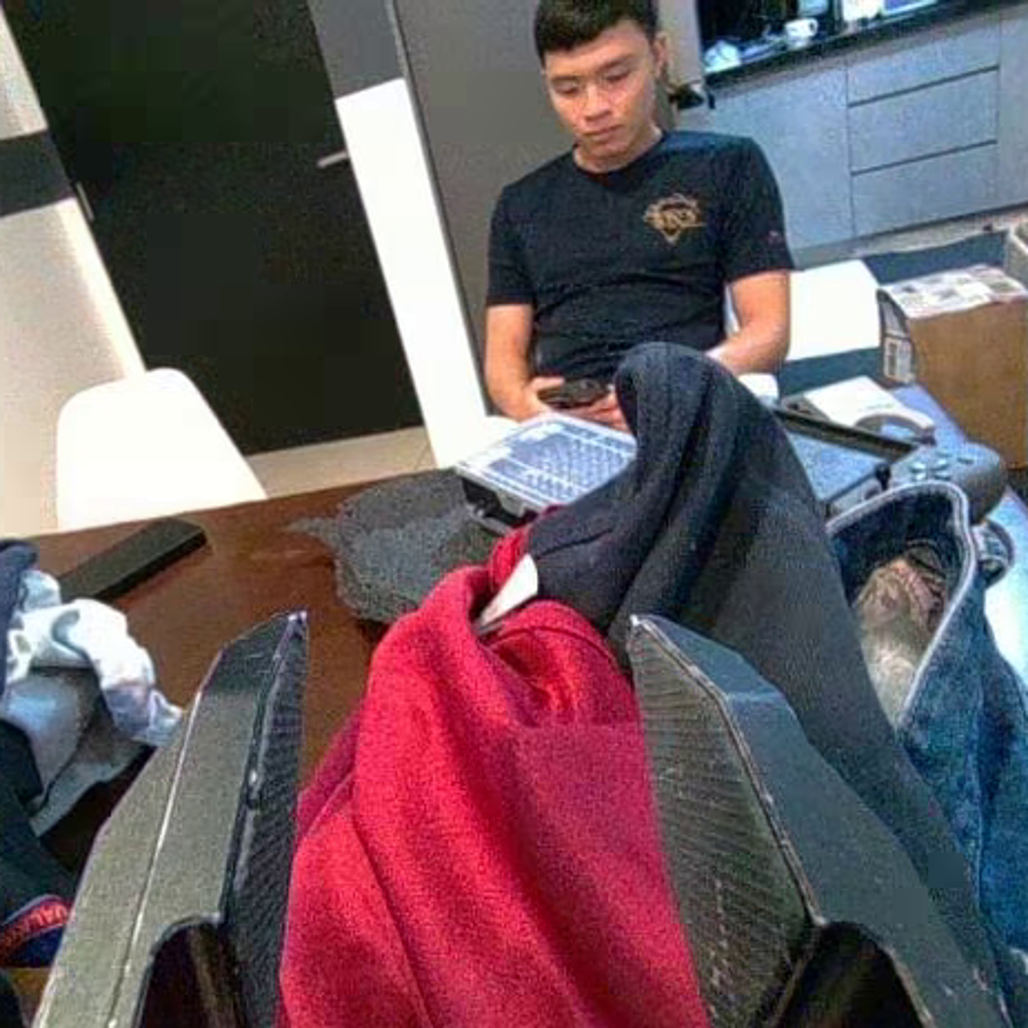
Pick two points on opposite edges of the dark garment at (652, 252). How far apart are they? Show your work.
Real size ~ 42.5 cm
Edges: (489, 287), (782, 225)
Size in pixels = sqrt((782 - 489)**2 + (287 - 225)**2) = 299 px
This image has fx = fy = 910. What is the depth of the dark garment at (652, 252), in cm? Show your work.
Depth = focal length * real size / size in pixels = 910 * 42.5 / 299 = 129.3 cm
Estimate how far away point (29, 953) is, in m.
0.341
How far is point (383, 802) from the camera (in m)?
0.203
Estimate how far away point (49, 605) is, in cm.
50.9
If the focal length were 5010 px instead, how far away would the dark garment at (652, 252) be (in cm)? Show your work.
Depth = focal length * real size / size in pixels = 5010 * 42.5 / 299 = 712.1 cm
